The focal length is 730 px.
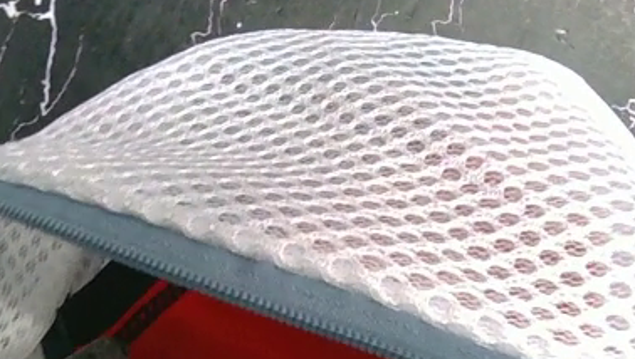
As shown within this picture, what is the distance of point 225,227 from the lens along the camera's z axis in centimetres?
10.2

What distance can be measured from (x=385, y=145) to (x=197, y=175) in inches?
1.20

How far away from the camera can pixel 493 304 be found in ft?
0.321

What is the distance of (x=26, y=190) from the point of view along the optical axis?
11.0 centimetres

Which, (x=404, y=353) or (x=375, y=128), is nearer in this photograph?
(x=404, y=353)

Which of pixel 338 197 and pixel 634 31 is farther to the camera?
pixel 634 31

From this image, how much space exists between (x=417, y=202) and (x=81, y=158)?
54 mm

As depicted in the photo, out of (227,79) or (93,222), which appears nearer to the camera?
(93,222)

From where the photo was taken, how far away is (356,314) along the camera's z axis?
0.096 meters

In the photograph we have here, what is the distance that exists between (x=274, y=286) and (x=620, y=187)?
0.058 meters

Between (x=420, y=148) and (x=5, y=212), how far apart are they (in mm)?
65

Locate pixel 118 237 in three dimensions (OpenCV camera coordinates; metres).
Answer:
(-0.028, 0.008, 0.103)

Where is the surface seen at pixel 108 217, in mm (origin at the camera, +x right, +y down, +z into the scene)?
(-30, 6, 105)

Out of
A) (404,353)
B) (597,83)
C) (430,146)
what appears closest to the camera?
(404,353)

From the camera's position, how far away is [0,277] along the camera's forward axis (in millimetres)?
152

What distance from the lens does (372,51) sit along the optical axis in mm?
140

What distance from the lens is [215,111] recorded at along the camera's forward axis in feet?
0.430

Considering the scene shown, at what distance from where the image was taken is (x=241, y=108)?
5.14 inches

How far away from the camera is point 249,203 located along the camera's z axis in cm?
10.8

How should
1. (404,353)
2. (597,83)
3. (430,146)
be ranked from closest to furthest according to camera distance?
1. (404,353)
2. (430,146)
3. (597,83)

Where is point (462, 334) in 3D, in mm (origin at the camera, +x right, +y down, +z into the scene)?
(19, 21, 95)

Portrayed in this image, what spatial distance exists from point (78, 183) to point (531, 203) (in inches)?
2.69

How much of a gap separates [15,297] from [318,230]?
85mm
